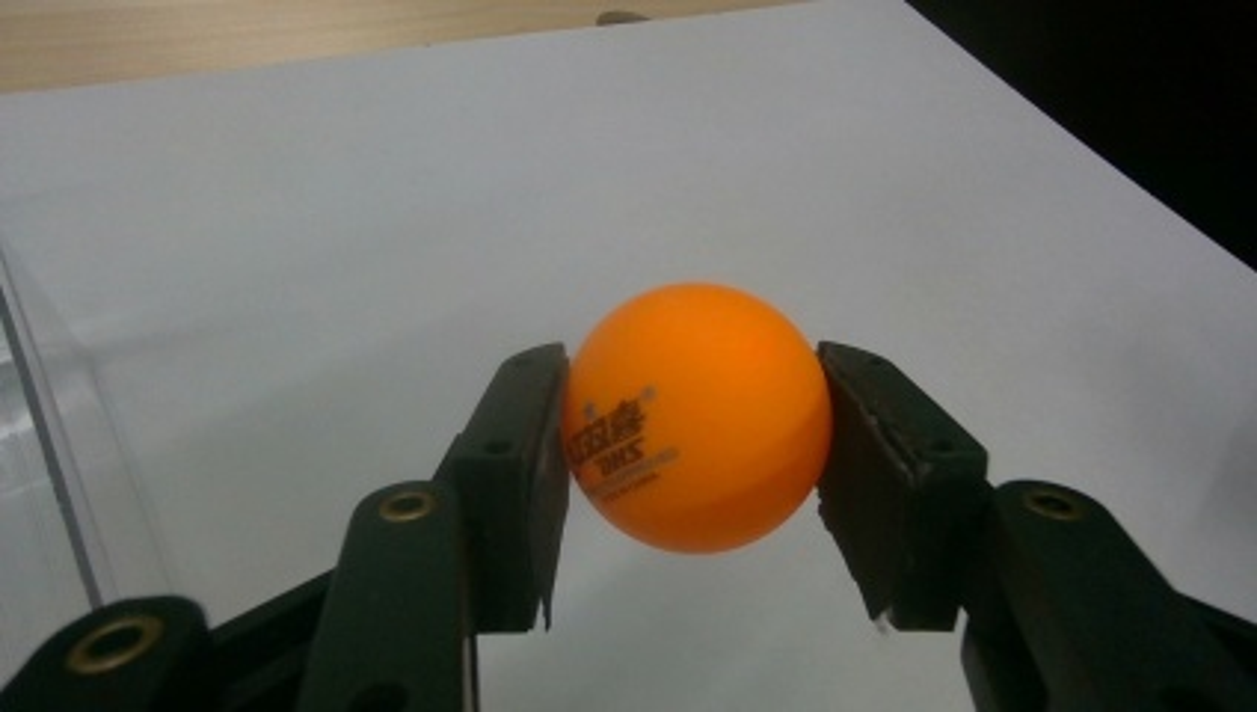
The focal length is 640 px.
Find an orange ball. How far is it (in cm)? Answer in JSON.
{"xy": [695, 428], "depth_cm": 7.0}
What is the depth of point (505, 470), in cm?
7.0
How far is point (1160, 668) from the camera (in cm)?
4.6
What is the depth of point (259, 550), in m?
0.166
